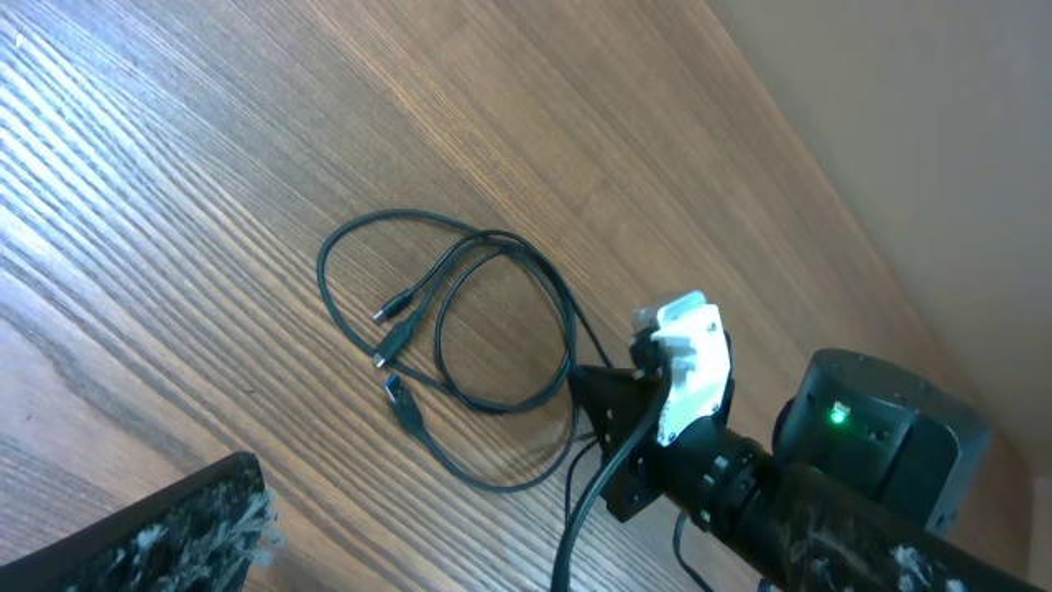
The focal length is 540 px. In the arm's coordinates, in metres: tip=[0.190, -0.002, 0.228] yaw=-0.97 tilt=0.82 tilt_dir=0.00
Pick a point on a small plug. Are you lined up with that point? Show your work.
Small plug: pixel (403, 403)
Spot straight below the gripper: (298, 425)
Error right in the picture ~ 0.060 m
Error up in the picture ~ 0.013 m
Picture right, in the arm's axes = (cos(yaw), sin(yaw)) = (cos(-0.97), sin(-0.97)) = (0.565, -0.825)
Picture up, in the arm's axes = (-sin(yaw), cos(yaw)) = (0.825, 0.565)
Move = error right * picture right + error up * picture up = 0.060 * (0.565, -0.825) + 0.013 * (0.825, 0.565) = (0.045, -0.042) m
Target = tip + move = (0.190, -0.002) + (0.045, -0.042) = (0.235, -0.044) m
Distance to move = sqrt(0.045**2 + (-0.042)**2) = 0.062 m
Lined up (within 0.02 m)? 0.062 >= 0.02, so no
